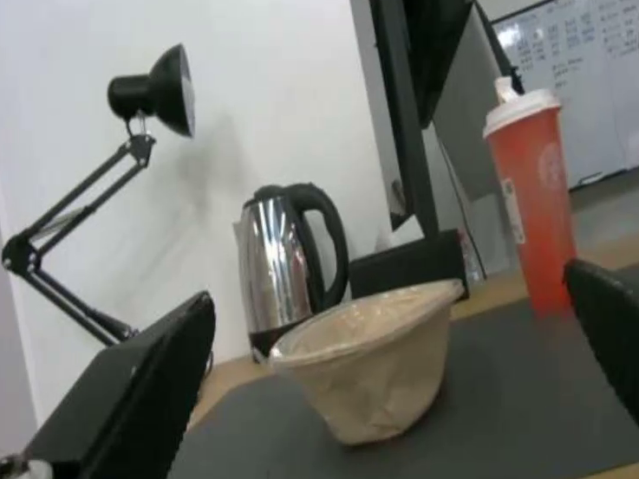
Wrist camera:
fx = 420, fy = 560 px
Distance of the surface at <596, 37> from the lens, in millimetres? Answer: 2392 millimetres
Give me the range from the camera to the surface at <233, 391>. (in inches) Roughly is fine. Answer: 24 inches
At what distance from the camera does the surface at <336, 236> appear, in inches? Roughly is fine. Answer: 30 inches
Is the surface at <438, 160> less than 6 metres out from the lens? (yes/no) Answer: Yes
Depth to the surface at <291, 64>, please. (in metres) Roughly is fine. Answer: 0.90 metres
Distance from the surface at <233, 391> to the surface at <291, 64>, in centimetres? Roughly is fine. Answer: 52 centimetres
